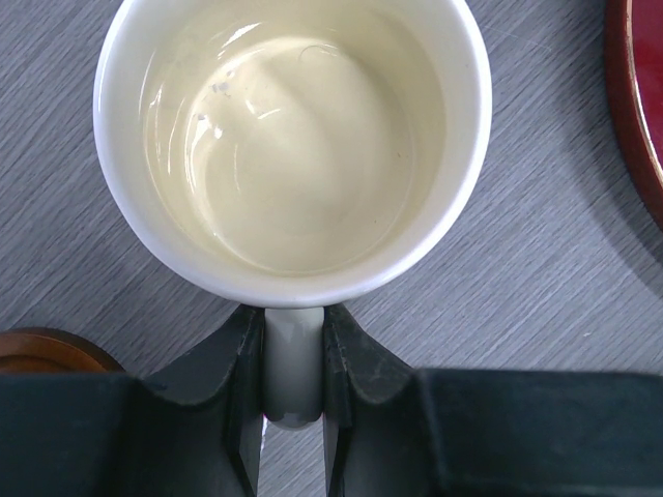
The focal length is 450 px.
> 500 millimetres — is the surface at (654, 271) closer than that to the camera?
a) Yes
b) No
a
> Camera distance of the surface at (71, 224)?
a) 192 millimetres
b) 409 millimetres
a
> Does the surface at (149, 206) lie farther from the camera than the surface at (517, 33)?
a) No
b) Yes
a
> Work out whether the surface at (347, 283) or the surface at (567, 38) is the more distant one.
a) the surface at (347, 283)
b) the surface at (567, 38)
b
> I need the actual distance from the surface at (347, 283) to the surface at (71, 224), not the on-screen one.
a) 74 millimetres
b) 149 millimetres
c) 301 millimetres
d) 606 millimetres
b
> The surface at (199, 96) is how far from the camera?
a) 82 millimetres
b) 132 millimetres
b
